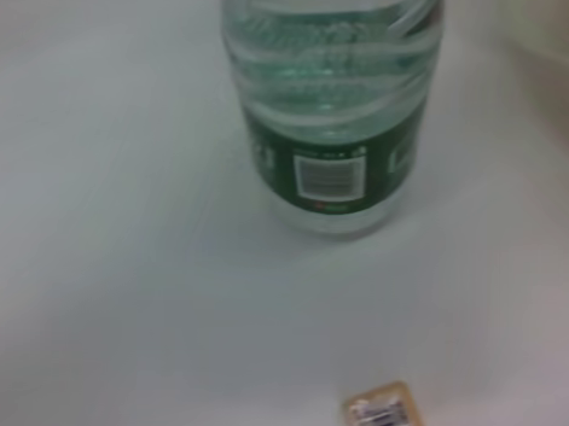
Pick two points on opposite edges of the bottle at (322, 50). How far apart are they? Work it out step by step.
Real span ≈ 5.5 cm
Endpoints: (226, 50), (439, 50)
Span in pixels = 439 - 226 = 213 px
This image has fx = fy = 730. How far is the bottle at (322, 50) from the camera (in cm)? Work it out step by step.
Depth = focal length * real span / span in pixels = 730 * 5.5 / 213 = 18.8 cm
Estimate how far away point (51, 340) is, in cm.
26.9
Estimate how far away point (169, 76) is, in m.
0.314
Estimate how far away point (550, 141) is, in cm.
27.6
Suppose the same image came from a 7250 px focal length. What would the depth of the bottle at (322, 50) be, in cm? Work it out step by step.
Depth = focal length * real span / span in pixels = 7250 * 5.5 / 213 = 187.2 cm
